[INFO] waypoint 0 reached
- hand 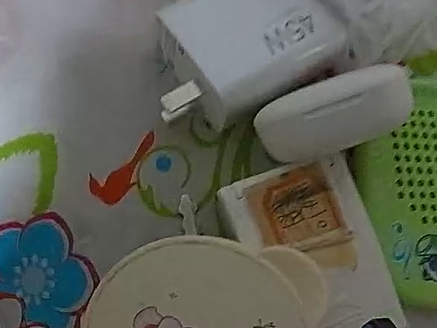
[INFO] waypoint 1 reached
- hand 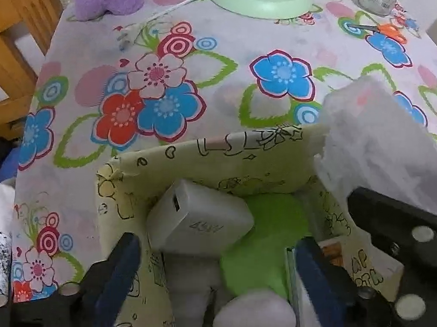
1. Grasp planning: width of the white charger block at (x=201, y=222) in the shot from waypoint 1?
63 millimeters
